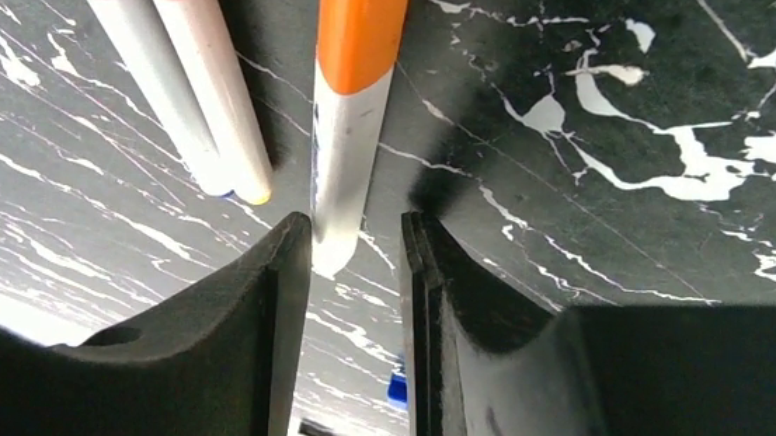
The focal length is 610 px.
Right now, the orange-capped pen near (352, 65) is 0.07 m from the gripper tips.
